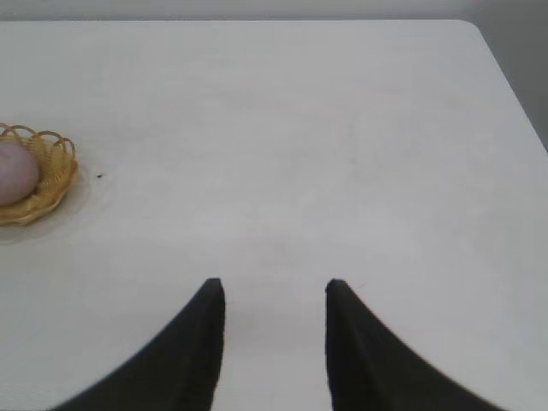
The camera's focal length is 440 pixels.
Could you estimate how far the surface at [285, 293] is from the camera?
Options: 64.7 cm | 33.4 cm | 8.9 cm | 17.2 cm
33.4 cm

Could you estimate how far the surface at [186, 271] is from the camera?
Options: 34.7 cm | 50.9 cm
34.7 cm

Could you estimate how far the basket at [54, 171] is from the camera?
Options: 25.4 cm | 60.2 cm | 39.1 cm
39.1 cm

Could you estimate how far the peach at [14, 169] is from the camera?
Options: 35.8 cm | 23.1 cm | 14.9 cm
35.8 cm

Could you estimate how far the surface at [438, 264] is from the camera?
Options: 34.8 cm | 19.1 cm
34.8 cm

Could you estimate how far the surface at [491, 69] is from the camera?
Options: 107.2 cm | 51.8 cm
51.8 cm

